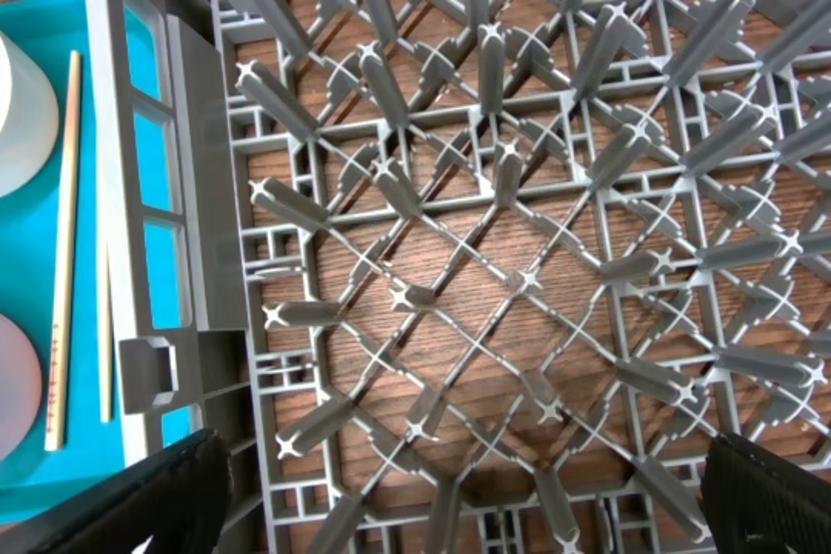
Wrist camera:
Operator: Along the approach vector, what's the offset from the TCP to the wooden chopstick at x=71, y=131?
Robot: roughly 23.6 centimetres
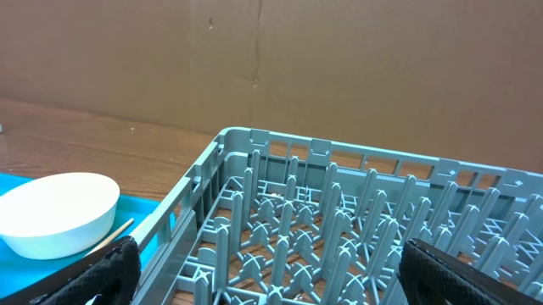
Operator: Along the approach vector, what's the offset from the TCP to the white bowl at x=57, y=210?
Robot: roughly 20.6 centimetres
